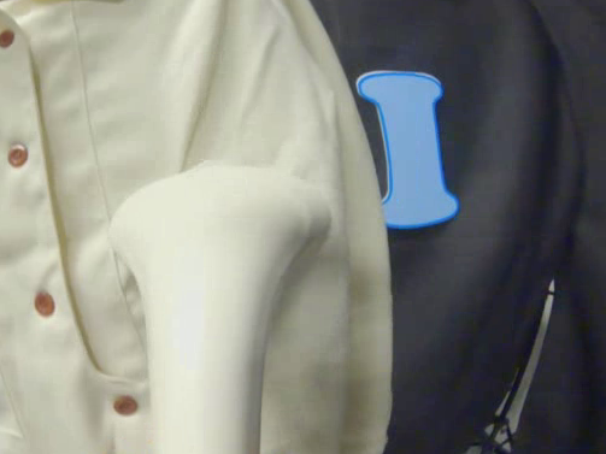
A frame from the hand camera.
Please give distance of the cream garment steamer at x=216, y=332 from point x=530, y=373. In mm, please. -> 980
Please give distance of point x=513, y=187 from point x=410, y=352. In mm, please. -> 406
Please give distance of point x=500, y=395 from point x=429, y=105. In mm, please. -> 767
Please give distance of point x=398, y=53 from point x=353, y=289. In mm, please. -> 561
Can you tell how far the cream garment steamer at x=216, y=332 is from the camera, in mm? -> 109
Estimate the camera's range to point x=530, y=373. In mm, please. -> 798
